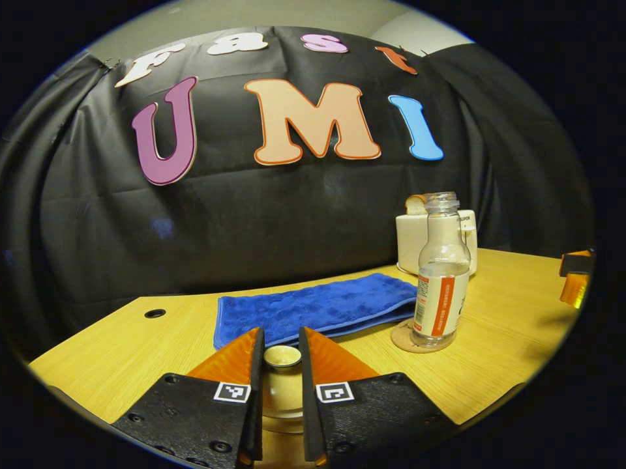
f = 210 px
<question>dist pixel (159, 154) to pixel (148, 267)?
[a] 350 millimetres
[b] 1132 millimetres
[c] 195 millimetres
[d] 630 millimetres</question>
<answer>[a] 350 millimetres</answer>
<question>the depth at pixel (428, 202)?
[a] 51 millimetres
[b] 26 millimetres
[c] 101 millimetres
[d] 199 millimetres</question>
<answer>[d] 199 millimetres</answer>
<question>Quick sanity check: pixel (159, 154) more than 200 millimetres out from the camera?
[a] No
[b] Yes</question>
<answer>[b] Yes</answer>
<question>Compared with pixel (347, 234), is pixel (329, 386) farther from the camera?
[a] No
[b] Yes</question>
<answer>[a] No</answer>
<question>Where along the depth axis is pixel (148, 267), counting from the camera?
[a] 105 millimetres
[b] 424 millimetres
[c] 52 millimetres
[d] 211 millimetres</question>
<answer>[b] 424 millimetres</answer>
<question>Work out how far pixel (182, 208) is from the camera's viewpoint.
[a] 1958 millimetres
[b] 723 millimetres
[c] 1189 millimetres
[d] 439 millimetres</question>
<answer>[d] 439 millimetres</answer>
